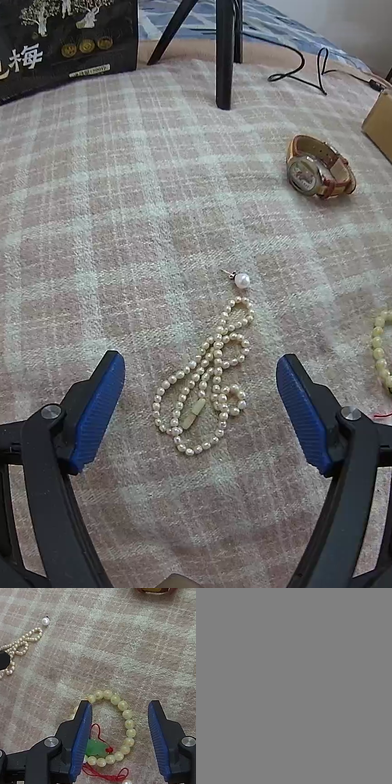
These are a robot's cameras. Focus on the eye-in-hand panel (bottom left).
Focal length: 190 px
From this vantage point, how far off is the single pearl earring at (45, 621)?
The camera is 19.3 centimeters from the single pearl earring at (45, 621).
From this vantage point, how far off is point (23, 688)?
The camera is 19.0 centimeters from point (23, 688).
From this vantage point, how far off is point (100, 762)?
The camera is 14.7 centimeters from point (100, 762).
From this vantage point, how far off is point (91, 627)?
The camera is 17.3 centimeters from point (91, 627).
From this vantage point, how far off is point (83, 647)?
The camera is 17.2 centimeters from point (83, 647).
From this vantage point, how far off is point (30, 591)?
The camera is 21.7 centimeters from point (30, 591).
